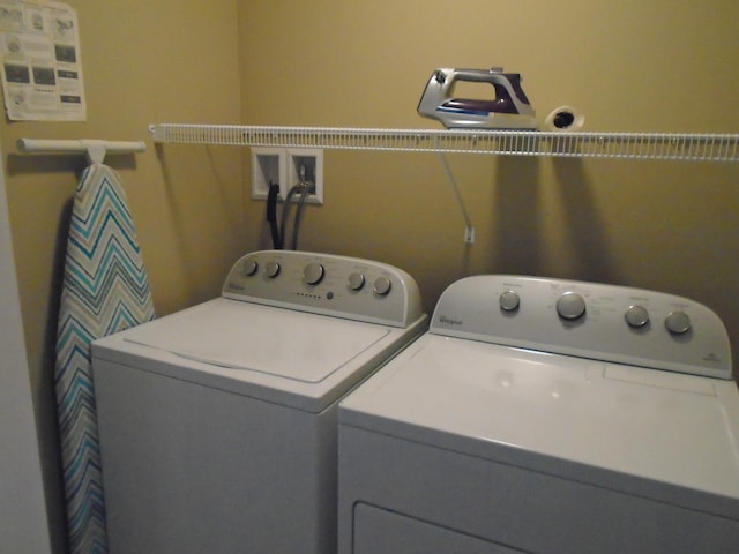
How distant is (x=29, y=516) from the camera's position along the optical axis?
2.62 ft

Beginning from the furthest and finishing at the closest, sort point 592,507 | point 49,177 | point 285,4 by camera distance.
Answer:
point 285,4, point 49,177, point 592,507

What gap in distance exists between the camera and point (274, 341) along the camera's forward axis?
4.19 ft

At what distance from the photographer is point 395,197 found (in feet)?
5.36

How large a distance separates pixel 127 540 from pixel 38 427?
1.15ft

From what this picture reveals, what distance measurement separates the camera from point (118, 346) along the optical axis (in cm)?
122

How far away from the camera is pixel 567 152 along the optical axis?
4.03 feet

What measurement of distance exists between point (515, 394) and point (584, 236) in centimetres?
60

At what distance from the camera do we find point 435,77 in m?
1.24

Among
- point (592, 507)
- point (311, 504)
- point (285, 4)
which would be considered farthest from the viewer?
point (285, 4)

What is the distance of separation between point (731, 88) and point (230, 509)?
4.80 feet

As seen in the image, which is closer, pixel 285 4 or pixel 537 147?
pixel 537 147

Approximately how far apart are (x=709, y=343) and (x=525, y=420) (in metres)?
0.51

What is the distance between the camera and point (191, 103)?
1.60m

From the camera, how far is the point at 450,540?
0.90 m

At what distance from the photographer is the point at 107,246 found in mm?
1303

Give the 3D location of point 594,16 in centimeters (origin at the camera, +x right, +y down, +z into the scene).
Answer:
(55, -64, 132)

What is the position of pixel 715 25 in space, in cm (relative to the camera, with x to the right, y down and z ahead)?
(79, -58, 123)

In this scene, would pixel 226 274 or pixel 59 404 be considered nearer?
pixel 59 404

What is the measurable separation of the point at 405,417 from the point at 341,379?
0.62 feet

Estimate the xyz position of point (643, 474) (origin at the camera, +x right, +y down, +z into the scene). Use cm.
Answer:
(39, 28, 77)

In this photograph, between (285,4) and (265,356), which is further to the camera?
(285,4)

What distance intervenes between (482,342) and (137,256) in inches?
35.5
